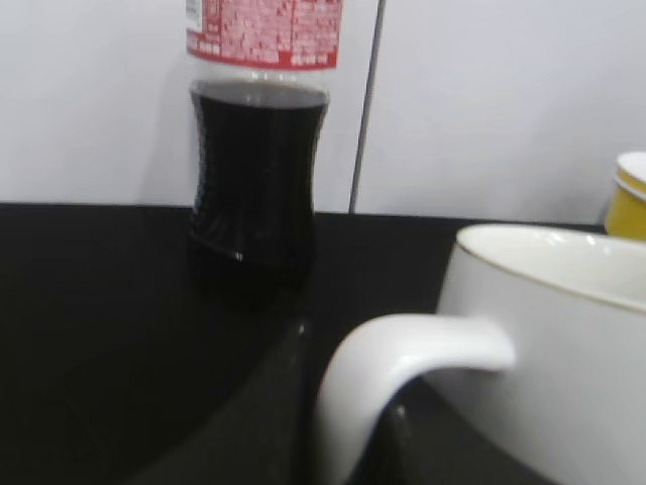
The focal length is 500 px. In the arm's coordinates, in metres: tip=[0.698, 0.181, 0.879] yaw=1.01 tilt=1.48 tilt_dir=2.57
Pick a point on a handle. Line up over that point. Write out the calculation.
Handle: pixel (411, 351)
Going straight down, the gripper lands: below the image
Gap right in the image: about 0.007 m
Gap up in the image: about -0.028 m (measured parallel to the ground, though from here the point appears above the landing spot)
Image right, in the arm's axes = (cos(yaw), sin(yaw)) = (cos(1.01), sin(1.01)) = (0.532, 0.847)
Image up, in the arm's axes = (-sin(yaw), cos(yaw)) = (-0.847, 0.532)
Move = gap right * image right + gap up * image up = 0.007 * (0.532, 0.847) + (-0.028) * (-0.847, 0.532) = (0.027, -0.009) m
New position = tip + move = (0.698, 0.181) + (0.027, -0.009) = (0.725, 0.172) m
Distance to move = sqrt(0.027^2 + (-0.009)^2) = 0.028 m
Lined up to begin with (within 0.02 m)? 0.028 >= 0.02, so no
